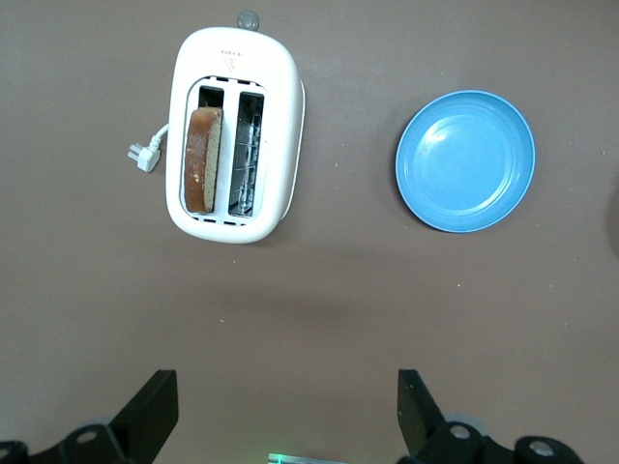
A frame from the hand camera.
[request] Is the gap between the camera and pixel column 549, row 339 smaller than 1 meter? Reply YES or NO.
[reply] YES
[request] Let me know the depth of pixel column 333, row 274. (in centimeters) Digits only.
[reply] 58.5
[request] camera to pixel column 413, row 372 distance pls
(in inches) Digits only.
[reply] 5.6
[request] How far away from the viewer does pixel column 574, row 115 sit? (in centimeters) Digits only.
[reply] 53.7
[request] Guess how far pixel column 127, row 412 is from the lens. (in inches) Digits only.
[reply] 4.6
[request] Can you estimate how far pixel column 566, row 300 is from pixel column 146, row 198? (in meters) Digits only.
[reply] 0.674
